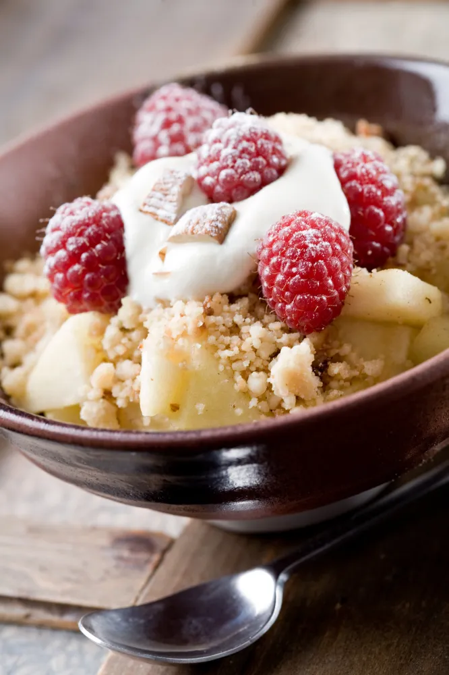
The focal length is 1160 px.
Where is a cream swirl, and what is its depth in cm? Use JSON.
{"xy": [242, 235], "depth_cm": 24.9}
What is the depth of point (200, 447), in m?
0.21
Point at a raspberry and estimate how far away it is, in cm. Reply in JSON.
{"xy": [306, 270], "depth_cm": 23.3}
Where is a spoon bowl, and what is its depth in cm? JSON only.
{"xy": [193, 619], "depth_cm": 24.3}
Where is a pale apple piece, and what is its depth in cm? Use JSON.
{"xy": [190, 388], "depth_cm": 23.8}
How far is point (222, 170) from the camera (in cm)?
25.8
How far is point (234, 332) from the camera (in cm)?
24.4
